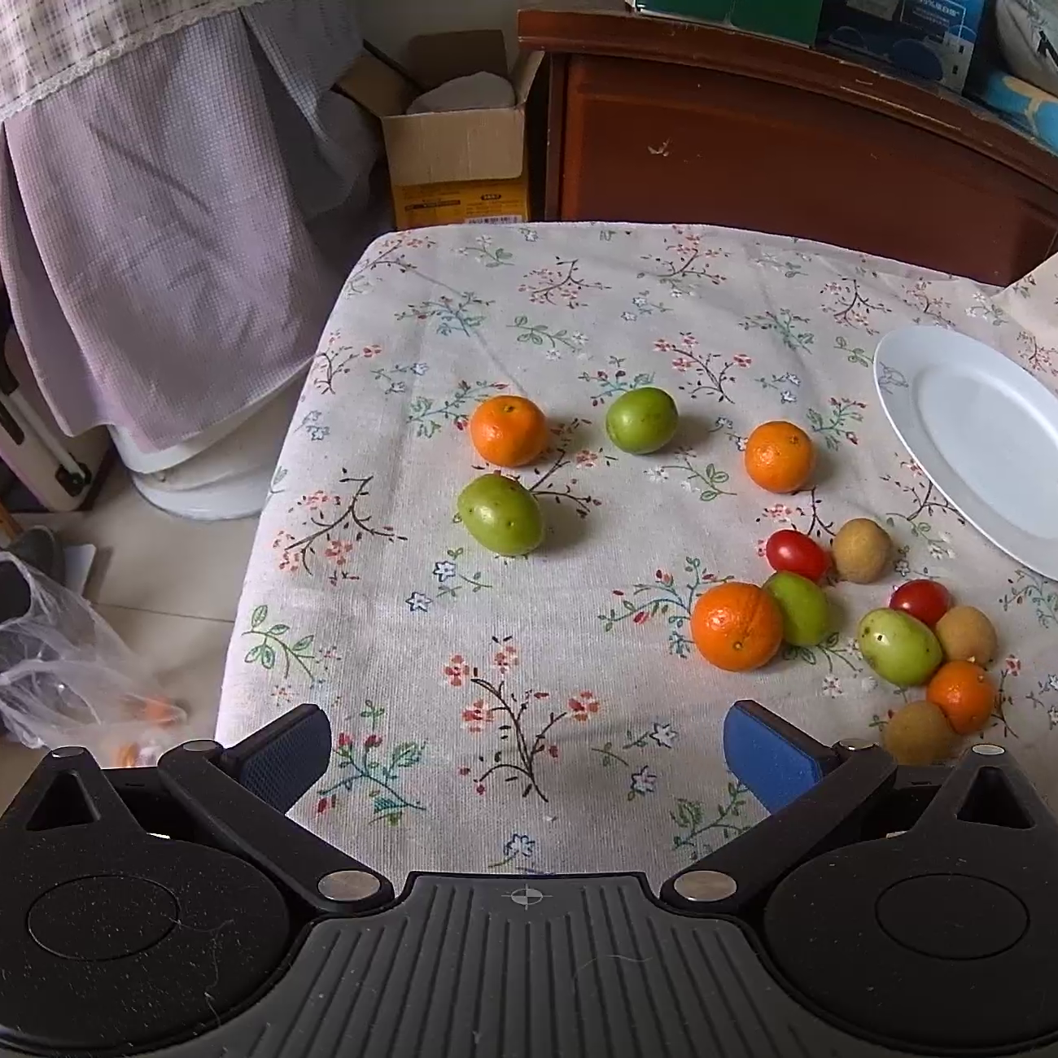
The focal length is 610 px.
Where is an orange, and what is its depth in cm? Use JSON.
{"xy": [737, 622], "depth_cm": 19.6}
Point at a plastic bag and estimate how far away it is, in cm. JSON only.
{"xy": [63, 681], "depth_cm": 36.2}
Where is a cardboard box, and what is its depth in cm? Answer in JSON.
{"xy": [456, 167], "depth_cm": 45.3}
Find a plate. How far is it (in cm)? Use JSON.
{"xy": [985, 431], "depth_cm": 29.1}
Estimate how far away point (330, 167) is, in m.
0.426
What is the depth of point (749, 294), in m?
0.353
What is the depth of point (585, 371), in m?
0.305
